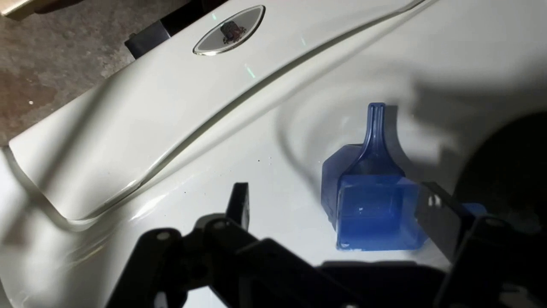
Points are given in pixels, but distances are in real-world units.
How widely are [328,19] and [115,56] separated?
1.033 m

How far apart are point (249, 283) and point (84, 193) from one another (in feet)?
0.996

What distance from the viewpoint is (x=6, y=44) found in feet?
3.554

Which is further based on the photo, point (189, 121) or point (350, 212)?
point (189, 121)

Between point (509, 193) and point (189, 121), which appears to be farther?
point (509, 193)

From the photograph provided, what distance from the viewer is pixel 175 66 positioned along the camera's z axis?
349 millimetres

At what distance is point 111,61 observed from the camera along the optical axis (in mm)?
1130

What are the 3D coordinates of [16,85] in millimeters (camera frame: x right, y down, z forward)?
(-911, -248, 1107)

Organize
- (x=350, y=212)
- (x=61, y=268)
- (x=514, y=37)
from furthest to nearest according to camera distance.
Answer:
(x=514, y=37) > (x=61, y=268) > (x=350, y=212)

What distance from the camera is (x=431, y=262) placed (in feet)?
1.286

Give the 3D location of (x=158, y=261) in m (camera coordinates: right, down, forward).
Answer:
(-0.035, 0.032, 0.095)

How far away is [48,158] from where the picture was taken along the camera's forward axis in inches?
13.52

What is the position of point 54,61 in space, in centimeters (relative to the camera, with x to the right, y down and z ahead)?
(-77.9, -33.3, 110.9)

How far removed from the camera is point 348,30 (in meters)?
0.335

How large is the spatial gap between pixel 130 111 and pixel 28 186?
13.7 cm

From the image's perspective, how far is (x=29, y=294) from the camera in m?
0.326

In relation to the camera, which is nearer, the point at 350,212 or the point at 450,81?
the point at 350,212

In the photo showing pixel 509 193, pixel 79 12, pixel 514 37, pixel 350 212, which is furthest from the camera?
pixel 79 12

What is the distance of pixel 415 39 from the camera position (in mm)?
336

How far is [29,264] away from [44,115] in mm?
1028

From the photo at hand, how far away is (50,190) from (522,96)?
543 millimetres

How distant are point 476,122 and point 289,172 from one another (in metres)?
0.229

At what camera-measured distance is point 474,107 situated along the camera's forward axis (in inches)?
14.27
